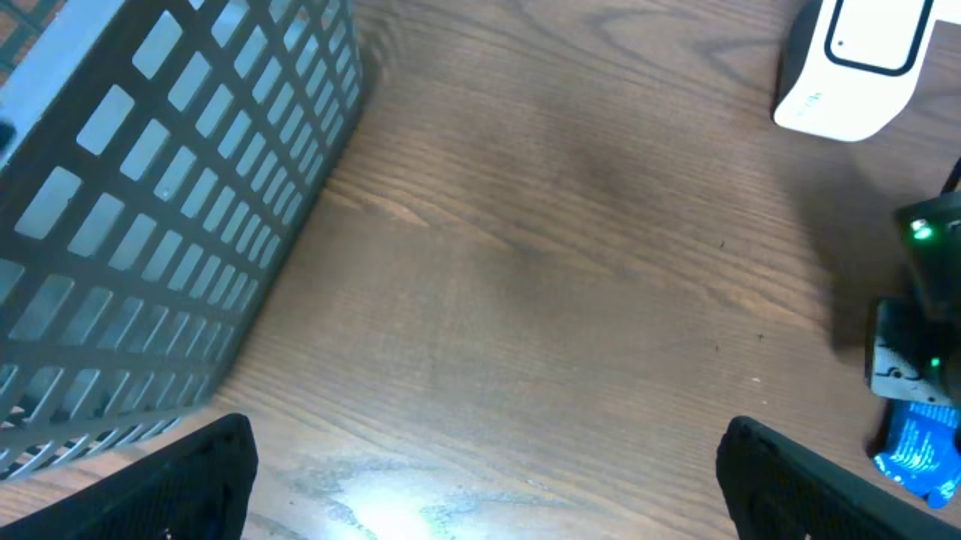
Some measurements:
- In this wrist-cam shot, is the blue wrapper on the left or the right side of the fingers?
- Right.
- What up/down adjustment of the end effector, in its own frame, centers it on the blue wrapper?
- Down: 8.3 inches.
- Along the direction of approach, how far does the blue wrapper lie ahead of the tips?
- Approximately 7.4 inches.
